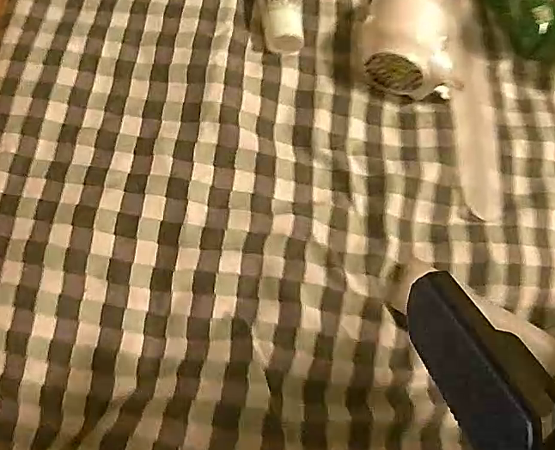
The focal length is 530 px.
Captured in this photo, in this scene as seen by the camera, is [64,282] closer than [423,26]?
Yes

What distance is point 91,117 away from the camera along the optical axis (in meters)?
0.235

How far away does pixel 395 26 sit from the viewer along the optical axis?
0.776 ft

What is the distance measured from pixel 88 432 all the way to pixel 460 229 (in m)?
0.186

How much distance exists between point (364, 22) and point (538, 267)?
0.494 ft

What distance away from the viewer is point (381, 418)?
211 millimetres

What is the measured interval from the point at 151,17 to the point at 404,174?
0.501 feet

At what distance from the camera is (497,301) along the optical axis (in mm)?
234

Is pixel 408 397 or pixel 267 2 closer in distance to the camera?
pixel 408 397

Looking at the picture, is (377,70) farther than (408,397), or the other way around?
(377,70)

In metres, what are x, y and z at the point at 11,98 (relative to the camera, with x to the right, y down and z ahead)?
(-0.130, -0.059, 0.231)

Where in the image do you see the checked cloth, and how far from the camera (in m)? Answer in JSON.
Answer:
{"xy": [175, 187], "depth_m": 0.230}

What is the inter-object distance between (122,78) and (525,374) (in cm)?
22.4

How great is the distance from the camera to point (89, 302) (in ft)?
0.690

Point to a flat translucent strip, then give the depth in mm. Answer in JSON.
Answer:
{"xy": [477, 136], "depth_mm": 262}

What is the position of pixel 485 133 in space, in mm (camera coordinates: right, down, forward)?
(112, -44, 263)

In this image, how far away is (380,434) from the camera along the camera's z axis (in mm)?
209

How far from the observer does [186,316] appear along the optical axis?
21.5cm

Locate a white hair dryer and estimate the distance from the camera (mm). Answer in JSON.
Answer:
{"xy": [406, 16], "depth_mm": 238}

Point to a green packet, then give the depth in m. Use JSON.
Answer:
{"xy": [537, 23], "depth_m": 0.256}

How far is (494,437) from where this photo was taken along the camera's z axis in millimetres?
80
